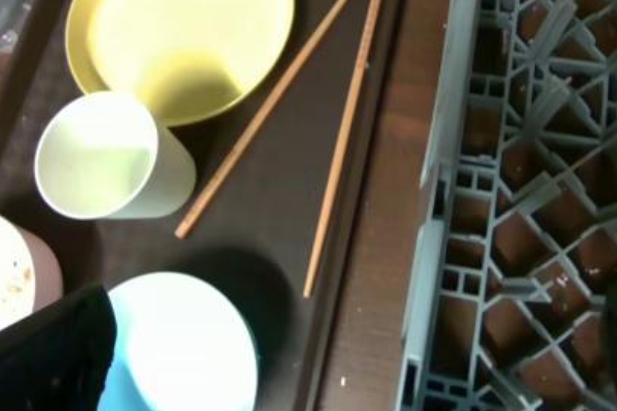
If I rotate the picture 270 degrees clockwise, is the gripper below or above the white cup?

above

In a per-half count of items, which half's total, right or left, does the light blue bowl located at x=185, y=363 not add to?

right

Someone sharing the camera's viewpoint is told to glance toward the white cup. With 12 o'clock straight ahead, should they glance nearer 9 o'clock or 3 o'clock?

9 o'clock

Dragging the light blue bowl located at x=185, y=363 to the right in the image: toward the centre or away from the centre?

toward the centre

